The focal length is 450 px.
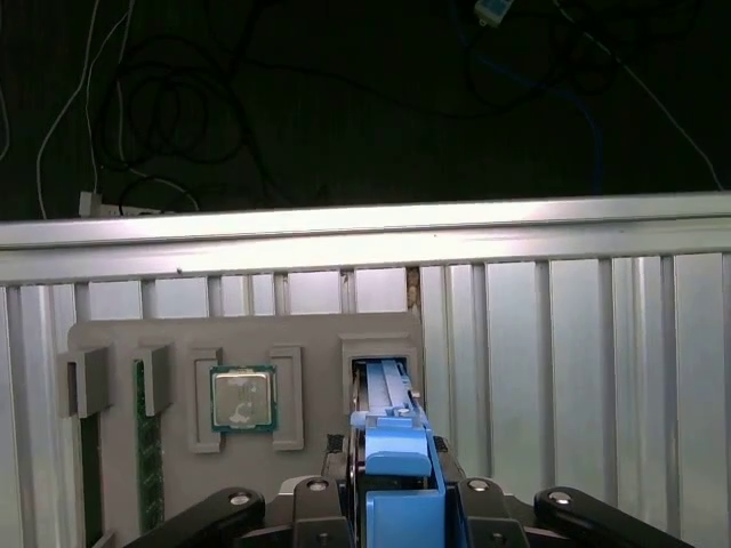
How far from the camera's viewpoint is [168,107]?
1.086m

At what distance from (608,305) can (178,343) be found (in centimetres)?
26.1

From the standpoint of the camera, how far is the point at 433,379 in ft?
0.908

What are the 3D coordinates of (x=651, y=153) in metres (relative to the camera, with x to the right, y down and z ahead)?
(0.716, -0.317, 1.120)

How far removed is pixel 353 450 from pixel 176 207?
3.547ft

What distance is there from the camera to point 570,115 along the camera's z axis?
1.109 meters

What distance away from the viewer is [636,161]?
1119 millimetres

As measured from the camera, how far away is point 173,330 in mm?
261

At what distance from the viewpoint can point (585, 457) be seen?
28.1 cm

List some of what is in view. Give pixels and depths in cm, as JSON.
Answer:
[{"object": "grey parts tray", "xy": [127, 336], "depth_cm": 26.0}, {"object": "processor", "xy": [242, 400], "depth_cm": 25.1}]

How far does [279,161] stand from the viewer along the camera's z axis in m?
1.090

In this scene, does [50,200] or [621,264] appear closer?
[621,264]

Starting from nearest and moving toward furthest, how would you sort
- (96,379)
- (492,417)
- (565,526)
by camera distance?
(565,526), (96,379), (492,417)

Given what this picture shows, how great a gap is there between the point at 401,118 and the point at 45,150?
0.873m

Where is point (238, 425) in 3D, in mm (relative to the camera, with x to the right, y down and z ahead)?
(-72, 82, 253)

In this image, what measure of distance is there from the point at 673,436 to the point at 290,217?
27.7cm

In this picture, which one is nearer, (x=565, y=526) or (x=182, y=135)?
(x=565, y=526)

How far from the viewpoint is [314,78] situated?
1.085 meters
